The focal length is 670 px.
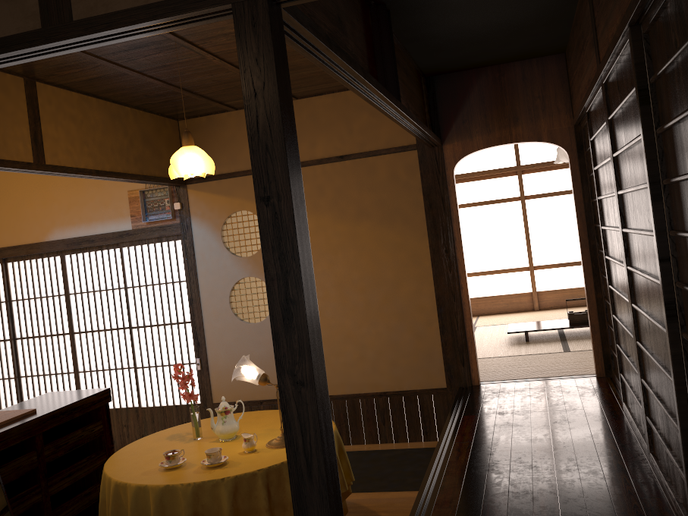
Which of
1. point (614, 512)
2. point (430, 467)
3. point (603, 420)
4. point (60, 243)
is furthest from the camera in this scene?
point (60, 243)

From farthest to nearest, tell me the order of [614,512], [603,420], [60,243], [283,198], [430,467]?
[60,243] > [603,420] > [430,467] > [614,512] > [283,198]

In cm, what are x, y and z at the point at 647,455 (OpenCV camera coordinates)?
(159, 104, 354)

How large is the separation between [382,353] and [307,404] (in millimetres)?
3998

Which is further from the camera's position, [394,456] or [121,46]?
[394,456]

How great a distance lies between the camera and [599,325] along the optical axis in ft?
17.3

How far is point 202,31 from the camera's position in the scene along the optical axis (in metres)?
3.81

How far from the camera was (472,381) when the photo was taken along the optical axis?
558 cm

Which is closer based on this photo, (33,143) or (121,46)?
(121,46)

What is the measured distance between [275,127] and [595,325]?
4216mm

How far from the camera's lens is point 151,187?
6253 mm

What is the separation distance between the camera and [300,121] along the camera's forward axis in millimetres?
5837

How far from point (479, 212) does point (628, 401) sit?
31.7ft

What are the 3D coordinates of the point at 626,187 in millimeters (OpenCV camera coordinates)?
(1356, -336, 3179)

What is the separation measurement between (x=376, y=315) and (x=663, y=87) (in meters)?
3.68

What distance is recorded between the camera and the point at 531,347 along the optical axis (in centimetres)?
686

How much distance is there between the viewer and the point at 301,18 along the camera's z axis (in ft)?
6.75

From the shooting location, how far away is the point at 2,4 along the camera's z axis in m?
2.00

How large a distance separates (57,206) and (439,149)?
3709 mm

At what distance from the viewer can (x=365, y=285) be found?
227 inches

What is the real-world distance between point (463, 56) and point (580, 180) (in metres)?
1.35

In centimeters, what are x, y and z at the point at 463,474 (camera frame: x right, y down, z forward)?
(64, 116, 364)

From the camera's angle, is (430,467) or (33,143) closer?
(430,467)
